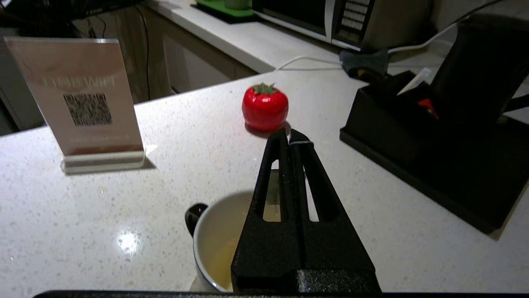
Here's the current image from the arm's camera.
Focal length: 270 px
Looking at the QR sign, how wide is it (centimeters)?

Best guess: 4.4 cm.

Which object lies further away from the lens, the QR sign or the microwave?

The microwave, by depth.

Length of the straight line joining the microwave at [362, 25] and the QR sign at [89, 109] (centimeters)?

I get 66.2 cm.

